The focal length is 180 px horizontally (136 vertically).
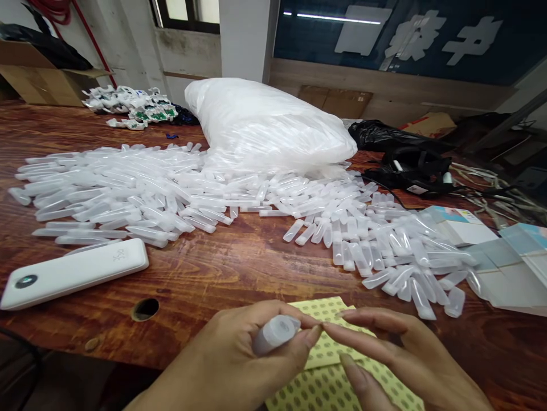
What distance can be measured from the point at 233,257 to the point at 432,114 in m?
2.384

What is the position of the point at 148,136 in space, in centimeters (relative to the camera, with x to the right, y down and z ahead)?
(-46.8, -34.0, 64.1)

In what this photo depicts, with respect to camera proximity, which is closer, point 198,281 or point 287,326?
point 287,326

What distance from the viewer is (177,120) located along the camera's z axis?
30.79 inches

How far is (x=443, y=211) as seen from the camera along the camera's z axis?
0.448 meters

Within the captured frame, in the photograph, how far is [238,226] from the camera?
1.208ft

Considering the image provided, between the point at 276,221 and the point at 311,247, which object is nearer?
the point at 311,247

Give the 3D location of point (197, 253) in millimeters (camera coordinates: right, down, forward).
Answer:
(-133, 111, 307)

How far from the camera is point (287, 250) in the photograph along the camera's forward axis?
342 mm

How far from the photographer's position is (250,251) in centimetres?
32.6

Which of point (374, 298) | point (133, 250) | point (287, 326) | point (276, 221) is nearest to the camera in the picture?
point (287, 326)

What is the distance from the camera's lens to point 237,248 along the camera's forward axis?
0.328 m

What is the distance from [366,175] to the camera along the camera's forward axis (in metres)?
0.582

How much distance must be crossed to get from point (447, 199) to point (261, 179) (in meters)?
0.573

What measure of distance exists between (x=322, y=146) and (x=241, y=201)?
24.3 centimetres

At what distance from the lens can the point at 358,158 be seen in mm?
742

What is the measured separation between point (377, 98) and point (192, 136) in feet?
6.140

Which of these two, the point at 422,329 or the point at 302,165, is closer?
the point at 422,329

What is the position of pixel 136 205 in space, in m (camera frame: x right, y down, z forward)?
(-0.271, -0.001, 0.337)

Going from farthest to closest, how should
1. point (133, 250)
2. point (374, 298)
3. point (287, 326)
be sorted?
point (374, 298), point (133, 250), point (287, 326)

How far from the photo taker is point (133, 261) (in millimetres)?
254

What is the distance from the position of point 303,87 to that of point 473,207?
180.5 centimetres

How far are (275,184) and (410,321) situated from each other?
34.6 centimetres
